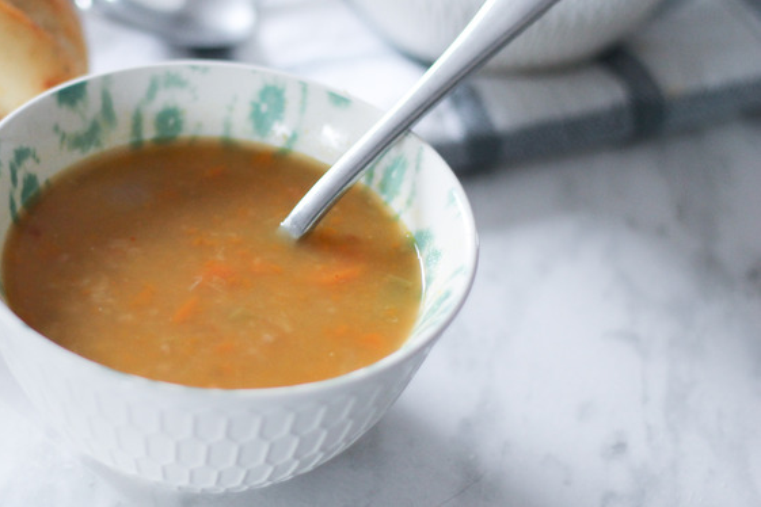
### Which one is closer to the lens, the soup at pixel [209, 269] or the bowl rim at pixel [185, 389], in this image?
bowl rim

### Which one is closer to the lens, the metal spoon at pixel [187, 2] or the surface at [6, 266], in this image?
surface at [6, 266]

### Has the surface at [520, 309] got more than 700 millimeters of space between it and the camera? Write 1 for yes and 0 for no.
0

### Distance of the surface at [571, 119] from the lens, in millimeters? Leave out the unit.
566

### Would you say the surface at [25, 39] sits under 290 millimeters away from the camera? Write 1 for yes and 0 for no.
0

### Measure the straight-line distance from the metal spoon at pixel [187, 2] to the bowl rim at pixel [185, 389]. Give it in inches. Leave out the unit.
11.3

